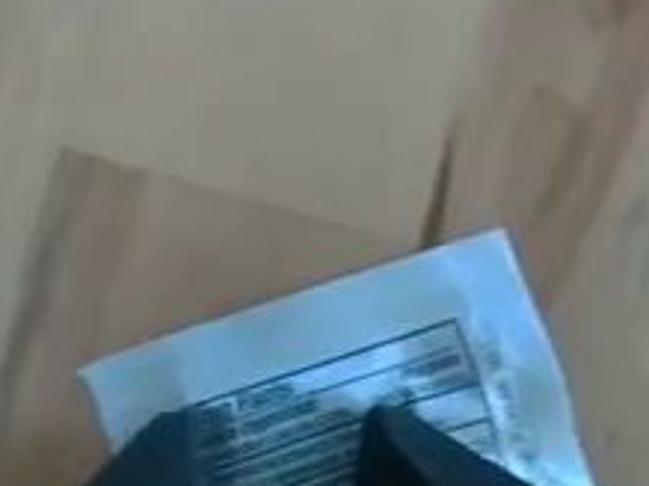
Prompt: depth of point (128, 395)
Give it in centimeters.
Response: The camera is 10.0 cm from point (128, 395).

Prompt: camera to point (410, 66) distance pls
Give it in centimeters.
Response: It's 10.6 cm away.

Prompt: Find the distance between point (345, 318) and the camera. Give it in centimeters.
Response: Around 10.4 cm.

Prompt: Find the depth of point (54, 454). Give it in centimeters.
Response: 9.9 cm from the camera.

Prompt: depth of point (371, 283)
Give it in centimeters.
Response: Roughly 10.5 cm.

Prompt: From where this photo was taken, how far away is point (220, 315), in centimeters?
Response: 10.2 cm or so.

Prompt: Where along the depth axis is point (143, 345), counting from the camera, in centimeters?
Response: That's 10.1 cm.

